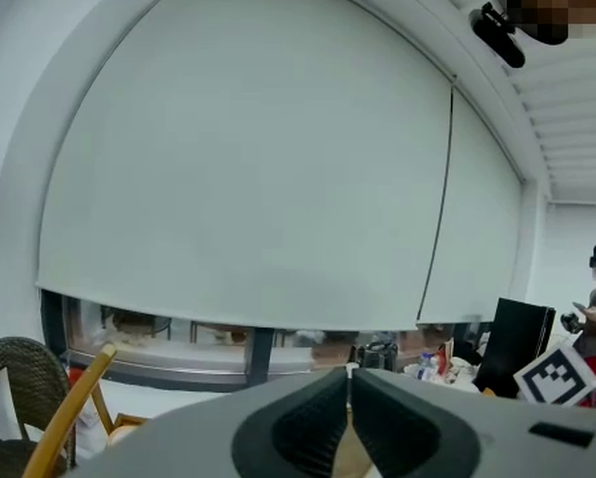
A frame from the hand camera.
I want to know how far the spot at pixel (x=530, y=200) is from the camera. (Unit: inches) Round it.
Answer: 60 inches
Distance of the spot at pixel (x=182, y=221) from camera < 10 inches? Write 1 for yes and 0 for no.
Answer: 0
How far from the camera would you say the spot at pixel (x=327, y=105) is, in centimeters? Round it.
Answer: 79 centimeters
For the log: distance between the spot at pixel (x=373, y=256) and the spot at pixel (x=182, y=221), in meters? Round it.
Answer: 0.74 meters
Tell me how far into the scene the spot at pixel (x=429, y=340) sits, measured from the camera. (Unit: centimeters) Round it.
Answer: 136 centimeters
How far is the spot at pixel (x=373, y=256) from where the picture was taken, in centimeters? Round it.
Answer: 85 centimeters
